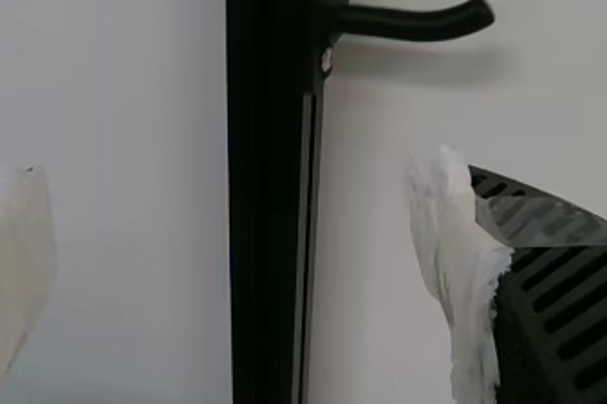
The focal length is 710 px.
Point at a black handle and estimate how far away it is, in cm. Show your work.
Location: (457, 22)
Edges: (333, 27), (493, 18)
Apparent span = sqrt((493 - 333)^2 + (27 - 18)^2) = 160 px
Actual span: about 7.5 cm
Distance = focal length * actual span / apparent span = 710 * 7.5 / 160 = 33.3 cm
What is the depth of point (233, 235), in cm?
39.8
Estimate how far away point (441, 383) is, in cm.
45.5
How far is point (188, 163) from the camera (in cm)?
44.4
